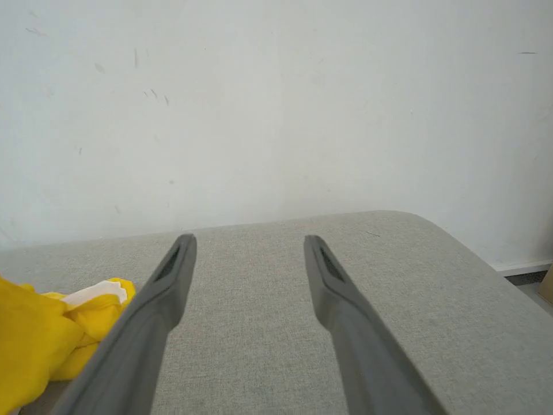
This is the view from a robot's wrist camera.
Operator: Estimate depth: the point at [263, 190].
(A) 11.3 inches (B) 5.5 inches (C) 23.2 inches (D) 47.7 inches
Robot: C
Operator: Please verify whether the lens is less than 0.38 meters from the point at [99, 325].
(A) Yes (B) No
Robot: A
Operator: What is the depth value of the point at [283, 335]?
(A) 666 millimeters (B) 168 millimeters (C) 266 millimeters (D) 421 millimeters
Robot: C
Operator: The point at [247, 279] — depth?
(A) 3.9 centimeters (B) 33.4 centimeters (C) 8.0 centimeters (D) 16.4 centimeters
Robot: B
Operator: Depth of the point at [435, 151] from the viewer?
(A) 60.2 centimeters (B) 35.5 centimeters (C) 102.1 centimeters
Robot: A
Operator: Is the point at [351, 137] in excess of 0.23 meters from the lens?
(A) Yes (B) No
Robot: A
